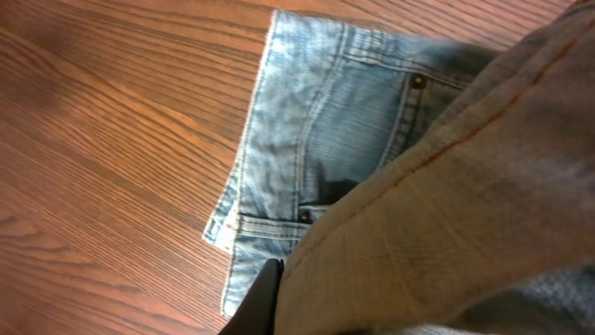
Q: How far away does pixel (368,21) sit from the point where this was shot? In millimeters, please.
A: roughly 200 millimeters
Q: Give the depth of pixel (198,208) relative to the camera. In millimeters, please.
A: roughly 247 millimeters
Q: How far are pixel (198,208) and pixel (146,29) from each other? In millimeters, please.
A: roughly 146 millimeters
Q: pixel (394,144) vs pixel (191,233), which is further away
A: pixel (191,233)
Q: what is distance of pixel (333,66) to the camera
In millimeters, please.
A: roughly 206 millimeters
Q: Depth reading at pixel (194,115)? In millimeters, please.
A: roughly 234 millimeters
